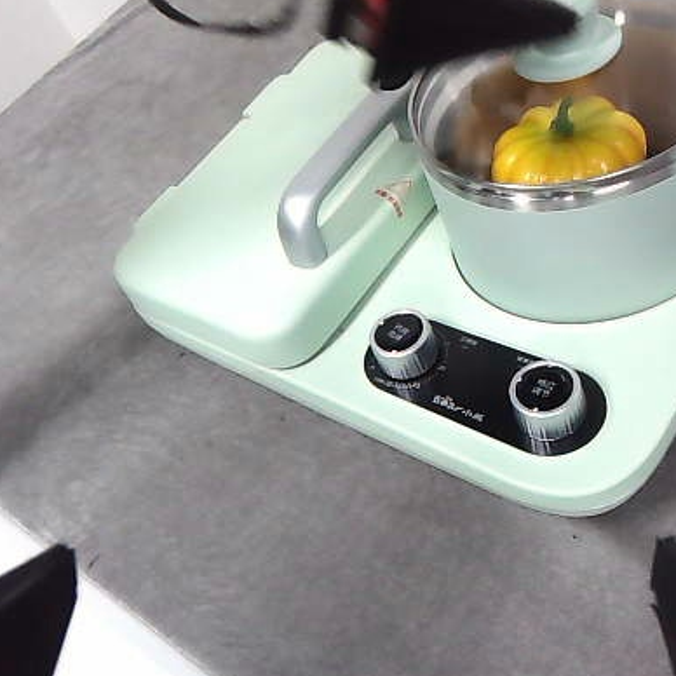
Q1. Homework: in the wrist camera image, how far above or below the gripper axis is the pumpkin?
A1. up by 4.1 cm

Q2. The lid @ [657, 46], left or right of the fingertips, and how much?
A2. right by 14.6 cm

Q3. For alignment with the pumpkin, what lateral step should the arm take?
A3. right by 10.6 cm

